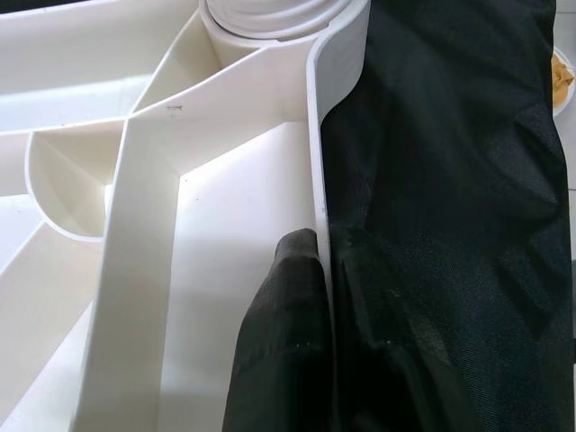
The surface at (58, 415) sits 4.6 inches from the camera.
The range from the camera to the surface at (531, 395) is 3.7 inches.
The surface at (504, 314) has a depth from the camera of 3.9 inches.
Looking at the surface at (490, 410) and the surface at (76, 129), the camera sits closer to the surface at (490, 410).
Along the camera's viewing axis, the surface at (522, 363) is 3.7 inches out.
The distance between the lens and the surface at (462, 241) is 4.3 inches.
